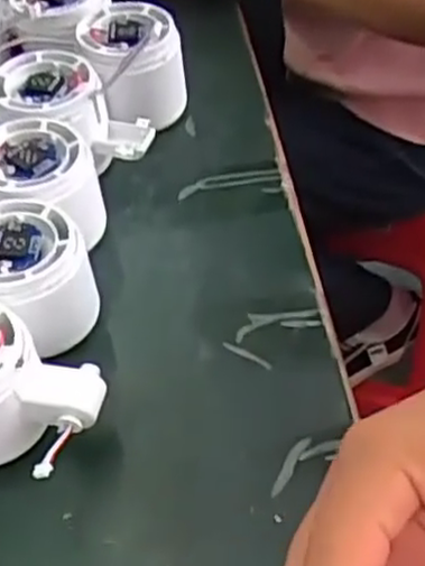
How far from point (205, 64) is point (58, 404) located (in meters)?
0.309

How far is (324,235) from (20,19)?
469mm

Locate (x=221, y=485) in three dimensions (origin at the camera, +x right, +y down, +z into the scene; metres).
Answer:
(0.003, 0.084, 0.316)

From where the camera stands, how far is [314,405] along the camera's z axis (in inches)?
13.29

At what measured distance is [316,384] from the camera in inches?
13.56

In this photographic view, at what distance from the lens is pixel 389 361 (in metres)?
1.011

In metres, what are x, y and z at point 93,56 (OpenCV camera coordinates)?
(-0.063, -0.119, 0.449)

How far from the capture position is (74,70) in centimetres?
44.3

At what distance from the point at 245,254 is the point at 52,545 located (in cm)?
17.5

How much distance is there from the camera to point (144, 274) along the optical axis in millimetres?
406

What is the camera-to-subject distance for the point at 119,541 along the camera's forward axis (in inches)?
12.01

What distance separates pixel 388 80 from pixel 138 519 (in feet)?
1.880

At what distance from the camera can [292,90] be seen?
86.6cm

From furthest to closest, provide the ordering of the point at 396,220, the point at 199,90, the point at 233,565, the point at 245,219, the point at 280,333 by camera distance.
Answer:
the point at 396,220 > the point at 199,90 > the point at 245,219 > the point at 280,333 > the point at 233,565

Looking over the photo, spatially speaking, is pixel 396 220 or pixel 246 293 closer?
pixel 246 293

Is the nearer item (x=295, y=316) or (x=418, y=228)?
(x=295, y=316)

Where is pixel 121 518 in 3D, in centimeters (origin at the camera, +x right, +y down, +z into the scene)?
(-3.8, 9.6, 31.2)

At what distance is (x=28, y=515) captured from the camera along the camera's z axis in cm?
31.7

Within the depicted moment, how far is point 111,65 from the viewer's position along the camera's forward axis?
447mm

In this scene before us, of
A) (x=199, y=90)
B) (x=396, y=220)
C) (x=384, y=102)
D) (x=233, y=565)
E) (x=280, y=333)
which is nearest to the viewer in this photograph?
(x=233, y=565)

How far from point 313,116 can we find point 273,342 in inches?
20.25

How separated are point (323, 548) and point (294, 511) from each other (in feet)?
0.330

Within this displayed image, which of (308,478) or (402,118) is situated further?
(402,118)
